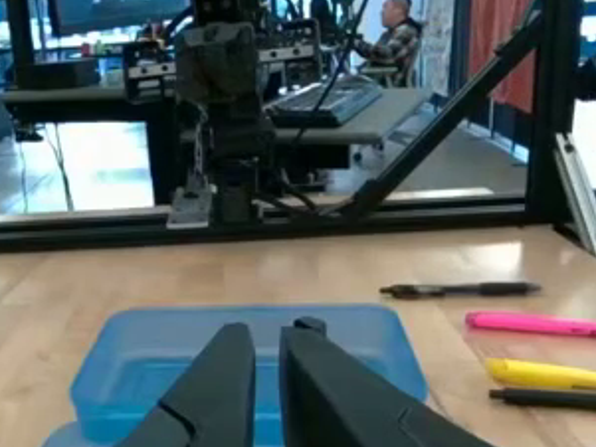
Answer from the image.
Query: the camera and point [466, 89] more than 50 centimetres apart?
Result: yes
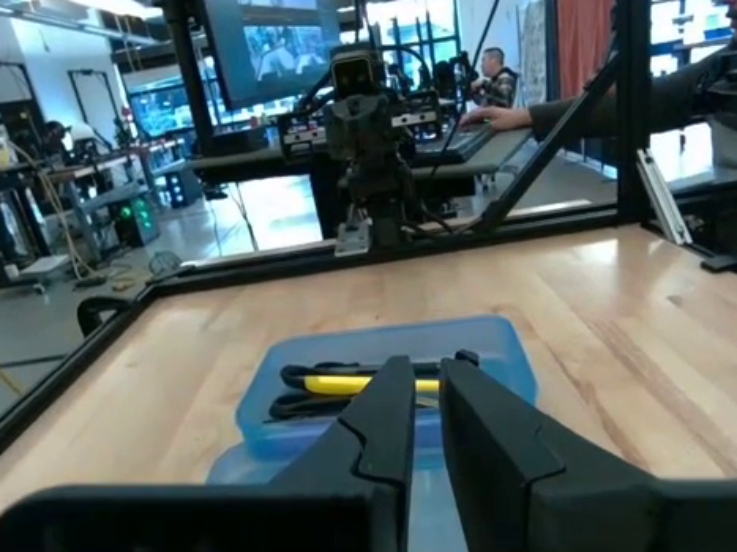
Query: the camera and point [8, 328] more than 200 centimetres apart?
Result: yes
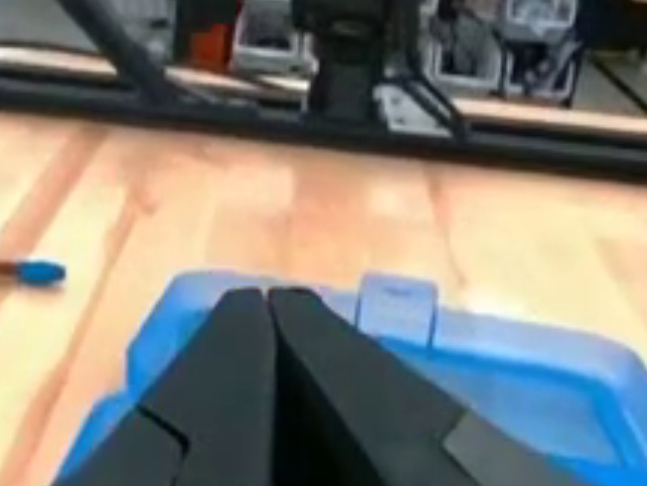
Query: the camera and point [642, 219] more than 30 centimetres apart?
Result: yes
